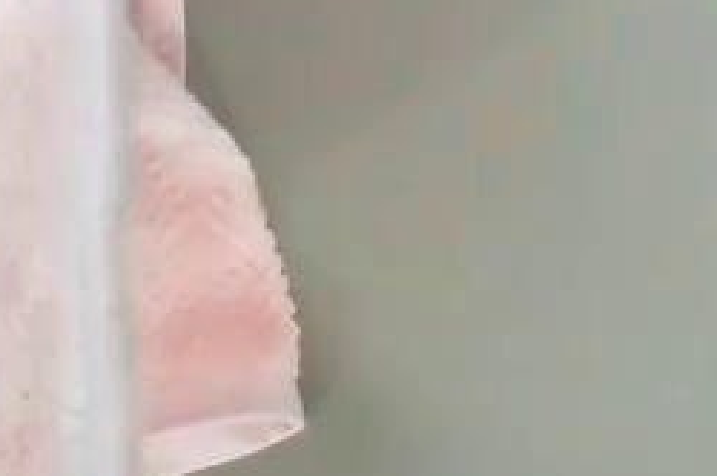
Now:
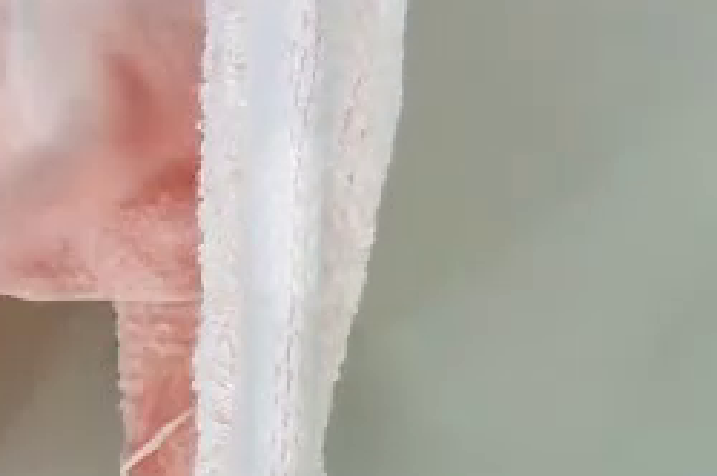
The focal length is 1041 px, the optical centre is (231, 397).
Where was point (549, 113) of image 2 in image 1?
[520, 139]
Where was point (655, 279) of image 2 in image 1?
[629, 294]
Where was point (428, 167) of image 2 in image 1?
[407, 196]
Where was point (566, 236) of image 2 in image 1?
[541, 257]
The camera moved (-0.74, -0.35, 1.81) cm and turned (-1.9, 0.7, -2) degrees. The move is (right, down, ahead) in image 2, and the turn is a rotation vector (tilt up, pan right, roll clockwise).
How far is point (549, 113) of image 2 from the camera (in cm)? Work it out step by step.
In image 1: (520, 139)
Lens distortion: too large to triangulate
Depth ≈ 37.8 cm
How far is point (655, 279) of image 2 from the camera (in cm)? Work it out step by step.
In image 1: (629, 294)
Lens distortion: too large to triangulate
Depth ≈ 37.9 cm
